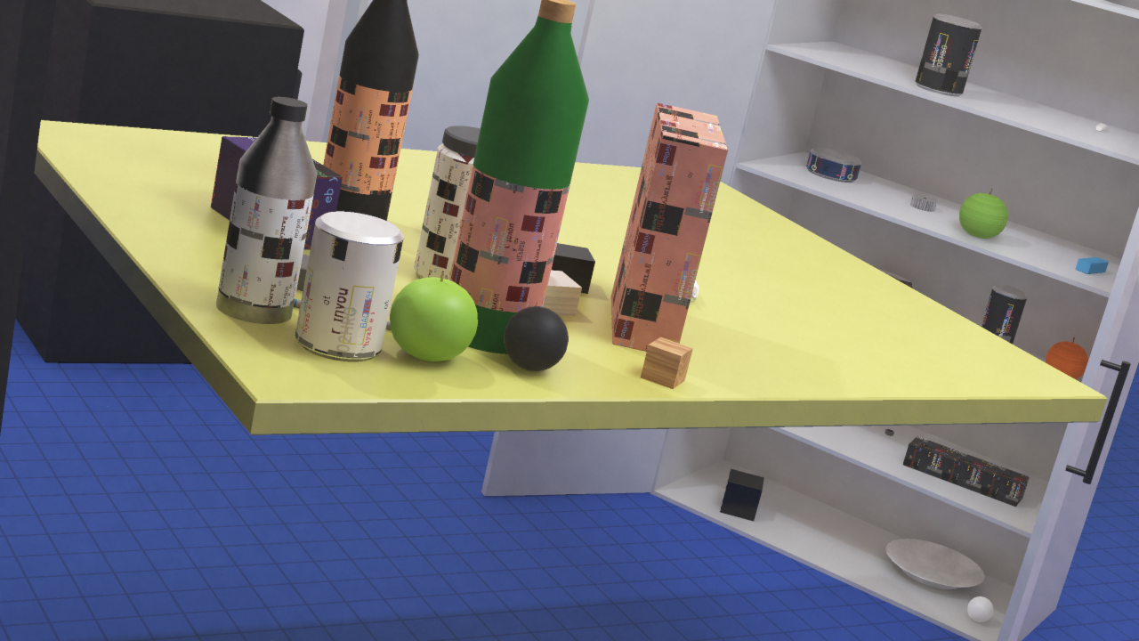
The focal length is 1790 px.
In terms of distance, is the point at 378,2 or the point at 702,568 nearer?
the point at 378,2

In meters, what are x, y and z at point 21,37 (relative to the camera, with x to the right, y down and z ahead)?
(-0.358, -0.185, 1.174)

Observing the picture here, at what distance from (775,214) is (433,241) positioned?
0.737 meters

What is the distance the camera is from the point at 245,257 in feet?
4.985

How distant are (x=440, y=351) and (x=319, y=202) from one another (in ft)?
1.005

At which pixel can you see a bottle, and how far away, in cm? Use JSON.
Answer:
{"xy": [521, 175], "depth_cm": 154.6}

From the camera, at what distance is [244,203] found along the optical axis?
1510mm

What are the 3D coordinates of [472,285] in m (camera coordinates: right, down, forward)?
(-0.085, -0.031, 1.583)

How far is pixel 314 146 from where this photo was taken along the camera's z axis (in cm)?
215.5

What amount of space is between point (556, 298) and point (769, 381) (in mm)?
219

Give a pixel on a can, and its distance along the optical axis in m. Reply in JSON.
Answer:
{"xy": [349, 286], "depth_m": 1.470}

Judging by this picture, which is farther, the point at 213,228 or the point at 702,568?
the point at 702,568

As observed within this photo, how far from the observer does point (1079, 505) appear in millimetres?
2813

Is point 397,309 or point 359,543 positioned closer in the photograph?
point 397,309

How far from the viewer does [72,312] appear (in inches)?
117.41

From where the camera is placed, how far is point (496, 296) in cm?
158.0

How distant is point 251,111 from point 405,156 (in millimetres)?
878

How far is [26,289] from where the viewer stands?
309.2 cm

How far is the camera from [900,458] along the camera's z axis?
2870 mm
